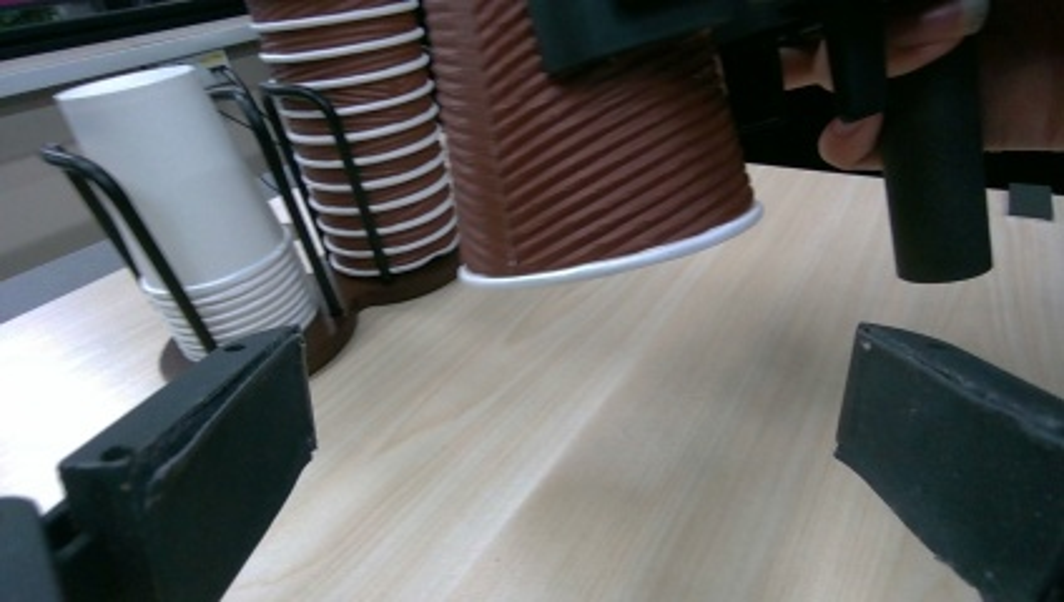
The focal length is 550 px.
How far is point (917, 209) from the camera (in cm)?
15.4
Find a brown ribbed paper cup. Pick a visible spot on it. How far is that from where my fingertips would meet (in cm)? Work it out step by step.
Where the fingertips would meet: at (578, 337), depth: about 11.4 cm
Brown ribbed paper cup: at (601, 169), depth: about 12.5 cm
Ahead = object depth - fingertip depth = 12.5 - 11.4 = 1.1 cm
Right of the fingertips: about 0.6 cm
Down from the fingertips: about -3.8 cm
Distance = sqrt(ahead^2 + right^2 + down^2) = sqrt(1.1^2 + 0.6^2 + (-3.8)^2) = 4.0 cm
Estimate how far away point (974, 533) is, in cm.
6.5
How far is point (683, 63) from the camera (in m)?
0.125
